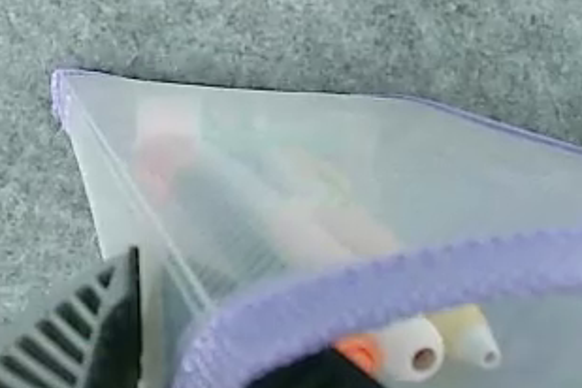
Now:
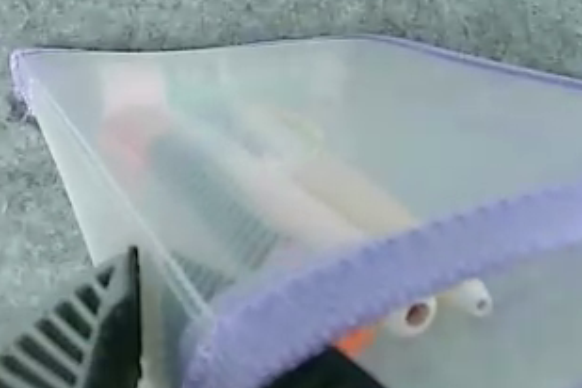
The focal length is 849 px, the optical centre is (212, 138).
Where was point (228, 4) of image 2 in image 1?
[329, 61]
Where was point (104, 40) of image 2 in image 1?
[205, 83]
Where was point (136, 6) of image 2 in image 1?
[240, 54]
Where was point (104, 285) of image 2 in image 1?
on the gripper
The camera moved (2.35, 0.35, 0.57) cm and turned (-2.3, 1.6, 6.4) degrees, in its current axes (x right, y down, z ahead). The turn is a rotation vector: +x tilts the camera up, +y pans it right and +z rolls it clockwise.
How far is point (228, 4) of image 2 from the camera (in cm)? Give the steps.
In image 1: (329, 61)
Lens distortion: small
Corrected for the turn = (329, 61) rotated by (2.3, -1.6, -6.4) degrees = (294, 16)
Shift in x = 294 - 228 = 66 px
Pixels from centre = 294 - 212 = 82 px
Depth = (focal length * move right - pixels from centre * move ahead) / shift = (849 * 2.35 - 82 * 0.57) / 66 = (1995.15 - 46.74) / 66 = 1948.41 / 66 = 29.5 cm
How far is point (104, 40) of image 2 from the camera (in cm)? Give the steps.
In image 1: (205, 83)
Lens distortion: small
Corrected for the turn = (205, 83) rotated by (2.3, -1.6, -6.4) degrees = (173, 51)
Shift in x = 173 - 104 = 69 px
Pixels from centre = 173 - 212 = -39 px
Depth = (focal length * move right - pixels from centre * move ahead) / shift = (849 * 2.35 - (-39) * 0.57) / 69 = (1995.15 - (-22.23)) / 69 = 2017.38 / 69 = 29.2 cm
